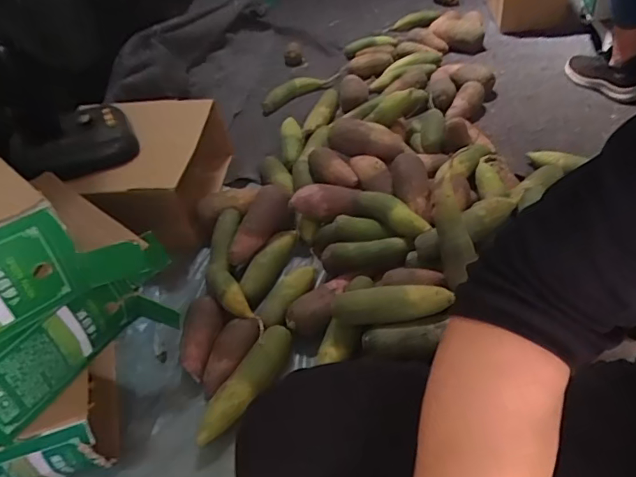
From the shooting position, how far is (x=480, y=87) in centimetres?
131.2

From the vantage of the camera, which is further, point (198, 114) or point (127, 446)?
point (198, 114)

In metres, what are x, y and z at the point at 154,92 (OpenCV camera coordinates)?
(-0.493, -0.443, 1.536)

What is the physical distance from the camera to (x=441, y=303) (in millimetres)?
784

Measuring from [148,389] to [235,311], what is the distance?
0.663 ft

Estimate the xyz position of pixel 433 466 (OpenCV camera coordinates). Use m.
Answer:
(0.055, 0.108, 0.232)

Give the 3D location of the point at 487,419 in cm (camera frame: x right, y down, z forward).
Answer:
(8.1, 8.7, 23.2)

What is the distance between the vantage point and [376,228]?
0.93 meters

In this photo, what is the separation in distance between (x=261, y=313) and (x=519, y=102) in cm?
91.7

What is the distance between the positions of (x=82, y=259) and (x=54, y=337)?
147 millimetres

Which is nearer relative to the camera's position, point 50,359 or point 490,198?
point 50,359

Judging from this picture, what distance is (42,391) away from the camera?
71.3cm

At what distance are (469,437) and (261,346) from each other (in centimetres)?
62.0

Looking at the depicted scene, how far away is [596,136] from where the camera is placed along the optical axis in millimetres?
1176

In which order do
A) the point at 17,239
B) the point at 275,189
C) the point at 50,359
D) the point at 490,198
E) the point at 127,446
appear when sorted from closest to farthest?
the point at 17,239 → the point at 50,359 → the point at 127,446 → the point at 490,198 → the point at 275,189

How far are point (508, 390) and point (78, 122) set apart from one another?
43.23 inches

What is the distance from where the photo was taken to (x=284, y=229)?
1.07 meters

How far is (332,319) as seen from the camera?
818mm

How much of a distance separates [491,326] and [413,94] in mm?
1102

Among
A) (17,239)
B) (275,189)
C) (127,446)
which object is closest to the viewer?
(17,239)

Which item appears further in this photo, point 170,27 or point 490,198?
point 170,27

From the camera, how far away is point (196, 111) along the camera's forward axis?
1.19 m

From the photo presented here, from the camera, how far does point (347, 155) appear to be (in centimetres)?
112.4
